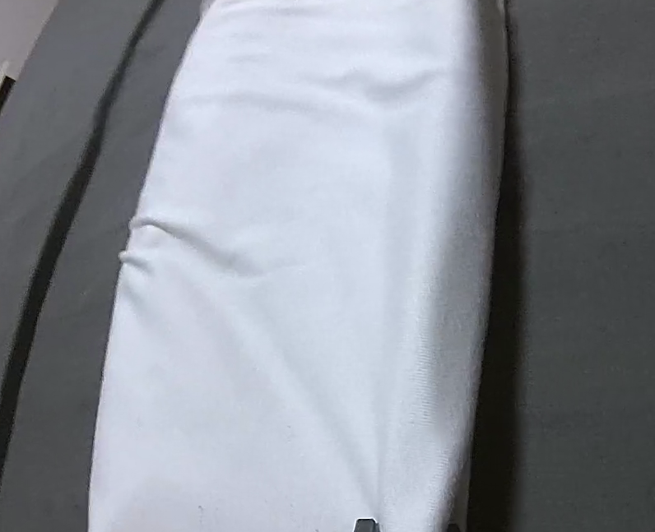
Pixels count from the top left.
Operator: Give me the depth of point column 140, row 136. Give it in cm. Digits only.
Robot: 37.8
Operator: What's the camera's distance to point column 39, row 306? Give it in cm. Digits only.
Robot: 38.9
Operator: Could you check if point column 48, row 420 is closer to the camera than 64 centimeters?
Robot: yes
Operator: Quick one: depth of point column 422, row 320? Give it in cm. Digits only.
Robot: 14.6
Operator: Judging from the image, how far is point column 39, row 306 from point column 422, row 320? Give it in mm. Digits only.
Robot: 328
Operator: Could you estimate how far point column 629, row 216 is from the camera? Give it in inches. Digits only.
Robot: 5.9
